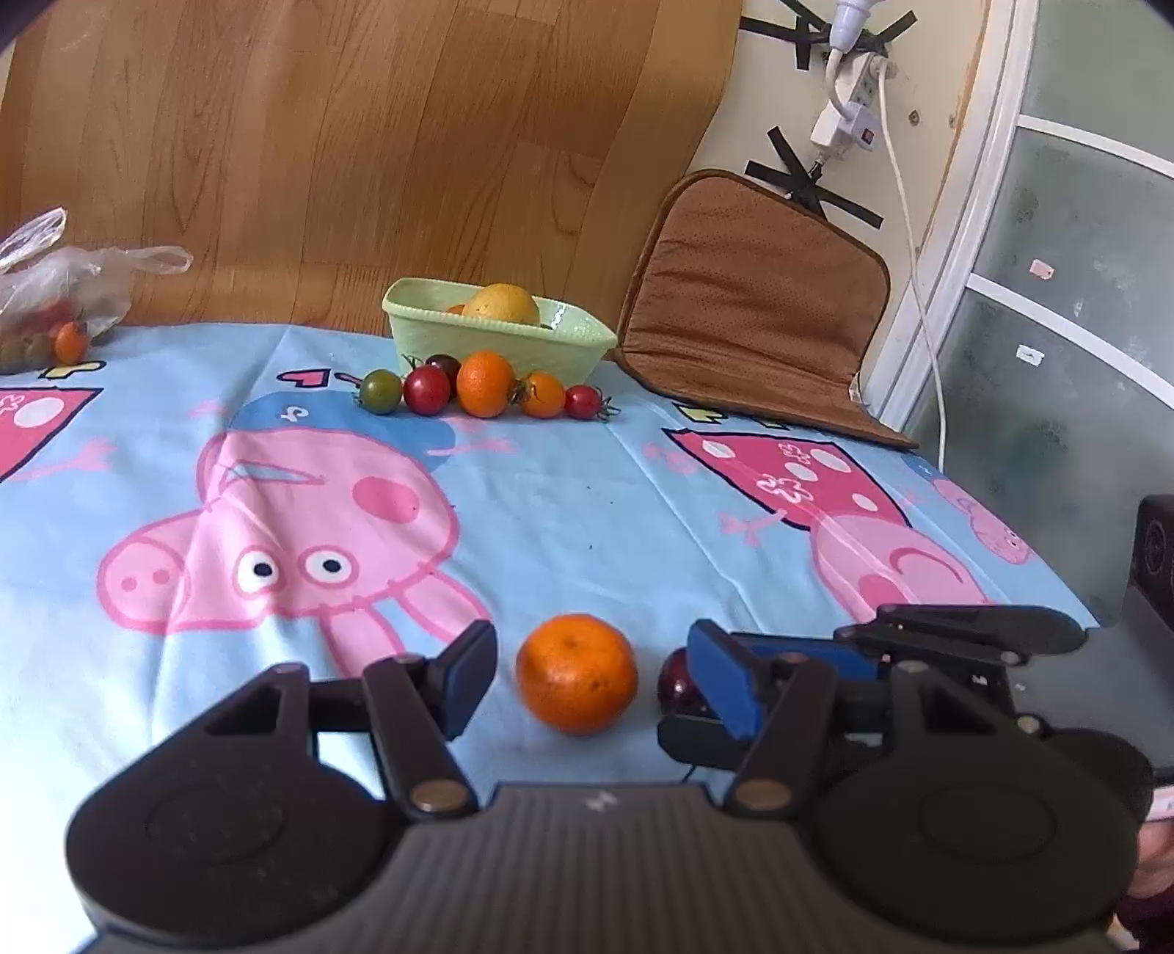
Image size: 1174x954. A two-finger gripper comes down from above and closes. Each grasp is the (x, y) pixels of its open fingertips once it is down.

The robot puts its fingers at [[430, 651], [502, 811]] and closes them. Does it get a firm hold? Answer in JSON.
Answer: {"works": false, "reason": "misses"}

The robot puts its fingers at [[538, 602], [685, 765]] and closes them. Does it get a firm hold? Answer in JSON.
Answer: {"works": false, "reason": "blocked"}

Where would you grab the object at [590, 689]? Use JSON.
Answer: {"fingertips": [[500, 613], [644, 791]]}

